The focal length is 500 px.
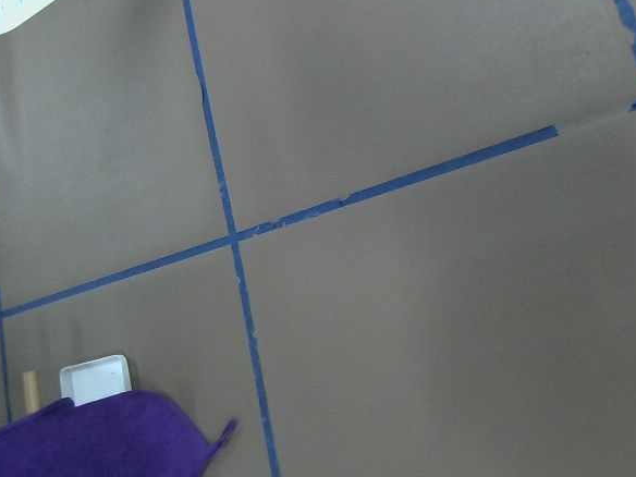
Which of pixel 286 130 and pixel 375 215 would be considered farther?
pixel 286 130

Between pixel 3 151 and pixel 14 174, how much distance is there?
45 mm

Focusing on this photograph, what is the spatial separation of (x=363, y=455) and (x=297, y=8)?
0.45 m

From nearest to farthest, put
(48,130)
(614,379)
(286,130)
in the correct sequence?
(614,379) → (286,130) → (48,130)

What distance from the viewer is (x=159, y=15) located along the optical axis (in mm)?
607

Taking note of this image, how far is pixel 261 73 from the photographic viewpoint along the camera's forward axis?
1.759ft

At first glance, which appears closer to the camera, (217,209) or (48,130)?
(217,209)

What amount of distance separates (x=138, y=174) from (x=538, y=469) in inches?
20.14

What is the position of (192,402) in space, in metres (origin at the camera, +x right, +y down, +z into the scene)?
(-0.136, 0.178, 0.550)

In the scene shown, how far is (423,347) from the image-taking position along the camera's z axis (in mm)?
443

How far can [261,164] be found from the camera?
52.9 cm

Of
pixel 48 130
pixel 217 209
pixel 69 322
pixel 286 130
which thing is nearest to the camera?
pixel 286 130

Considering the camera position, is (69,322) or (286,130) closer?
(286,130)

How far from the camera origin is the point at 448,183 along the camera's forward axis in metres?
0.44

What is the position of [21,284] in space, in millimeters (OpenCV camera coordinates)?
(-405, 63, 690)

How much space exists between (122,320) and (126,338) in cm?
2.1

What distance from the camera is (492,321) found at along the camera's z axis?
419mm

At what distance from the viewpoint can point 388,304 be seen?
18.09 inches

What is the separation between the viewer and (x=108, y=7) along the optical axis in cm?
64.8

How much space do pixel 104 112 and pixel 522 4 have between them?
49.6cm

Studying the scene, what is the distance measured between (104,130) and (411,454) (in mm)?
518

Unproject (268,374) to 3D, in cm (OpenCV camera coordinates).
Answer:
(-5.0, 13.7, 51.1)

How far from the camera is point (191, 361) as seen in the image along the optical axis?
555 mm
